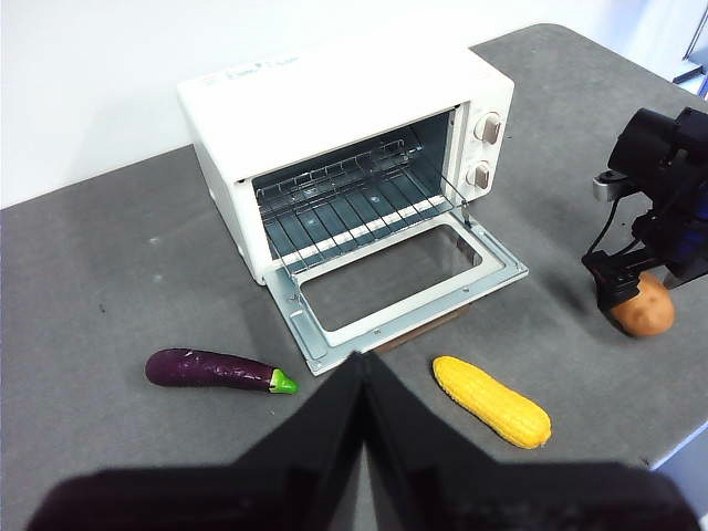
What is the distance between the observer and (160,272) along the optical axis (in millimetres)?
691

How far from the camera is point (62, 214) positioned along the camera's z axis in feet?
2.529

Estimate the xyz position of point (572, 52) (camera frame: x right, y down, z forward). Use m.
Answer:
(0.422, -0.431, 1.016)

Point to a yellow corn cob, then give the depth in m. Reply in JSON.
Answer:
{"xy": [490, 402], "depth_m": 0.516}

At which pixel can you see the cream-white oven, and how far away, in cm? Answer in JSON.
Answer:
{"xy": [333, 100], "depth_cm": 57.6}

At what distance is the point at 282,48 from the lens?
0.849m

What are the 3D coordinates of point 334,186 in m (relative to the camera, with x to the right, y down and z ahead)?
(-0.041, -0.117, 0.734)

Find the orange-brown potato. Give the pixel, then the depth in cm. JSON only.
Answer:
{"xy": [645, 311], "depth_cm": 56.7}

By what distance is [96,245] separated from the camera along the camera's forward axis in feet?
2.385

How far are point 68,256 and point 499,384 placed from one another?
0.606m

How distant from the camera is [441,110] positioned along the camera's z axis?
1.865 feet

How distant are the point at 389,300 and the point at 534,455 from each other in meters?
0.243

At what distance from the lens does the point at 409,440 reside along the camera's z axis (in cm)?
8.4

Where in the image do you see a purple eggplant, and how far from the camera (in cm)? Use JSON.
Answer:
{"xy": [215, 370], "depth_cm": 55.3}

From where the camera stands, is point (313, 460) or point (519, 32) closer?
point (313, 460)

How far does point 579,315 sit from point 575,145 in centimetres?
34.3

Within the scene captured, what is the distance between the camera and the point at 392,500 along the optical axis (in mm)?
86

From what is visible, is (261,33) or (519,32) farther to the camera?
(519,32)

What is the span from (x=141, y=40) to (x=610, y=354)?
75.5cm

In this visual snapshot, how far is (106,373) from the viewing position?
1.951 ft
